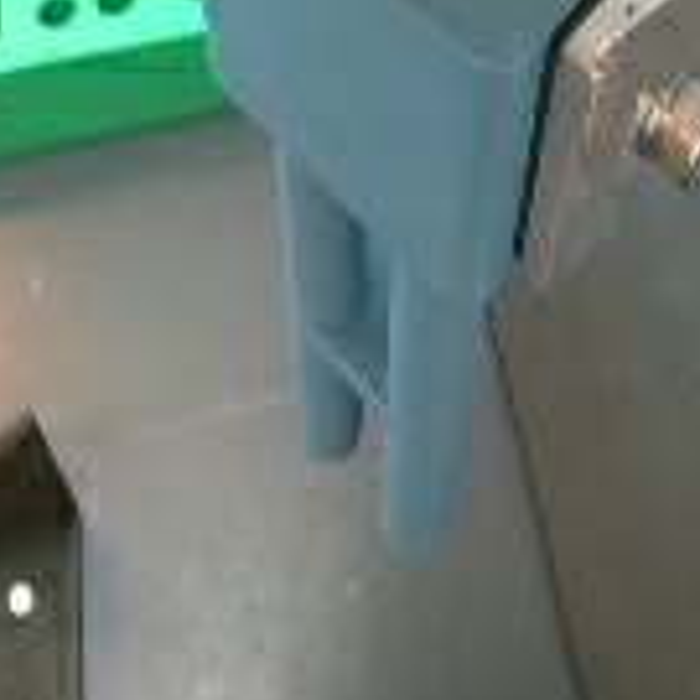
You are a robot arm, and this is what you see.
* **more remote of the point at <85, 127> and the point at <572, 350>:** the point at <85, 127>
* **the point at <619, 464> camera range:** 34.8 cm
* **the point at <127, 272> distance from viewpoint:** 43.2 cm
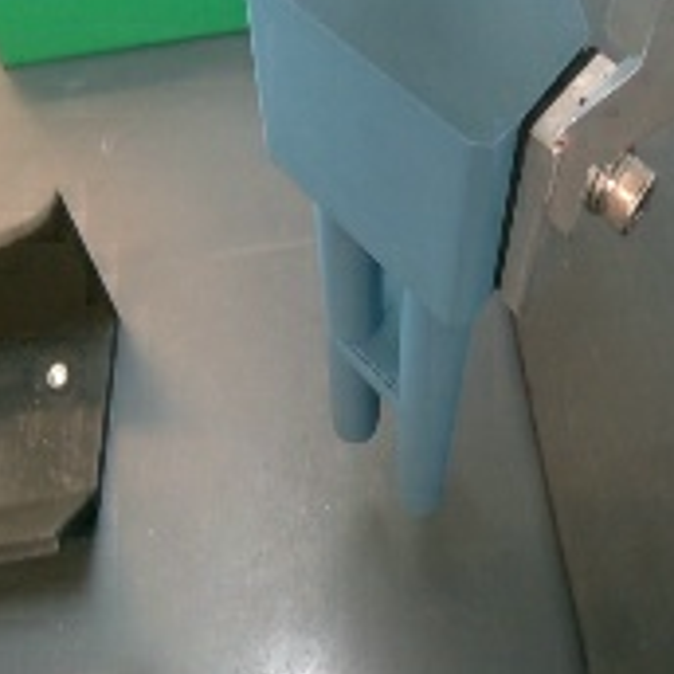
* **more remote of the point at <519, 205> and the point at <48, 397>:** the point at <48, 397>
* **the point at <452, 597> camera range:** 26.5 cm
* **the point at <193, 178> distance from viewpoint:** 37.5 cm
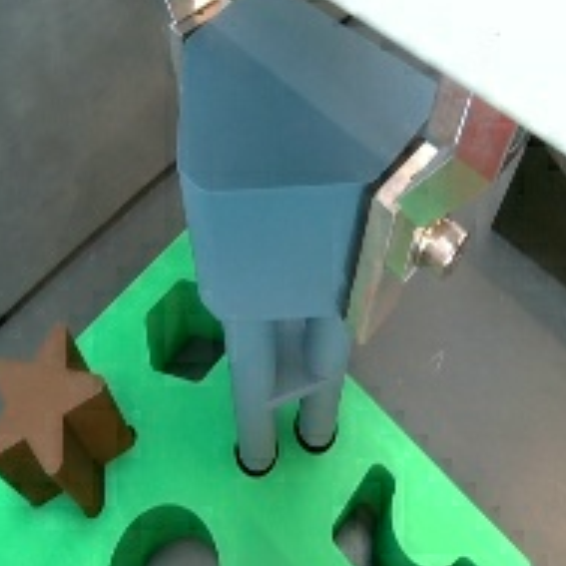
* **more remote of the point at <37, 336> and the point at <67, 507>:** the point at <37, 336>
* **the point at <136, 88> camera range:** 36.6 cm
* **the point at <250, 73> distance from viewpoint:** 13.6 cm
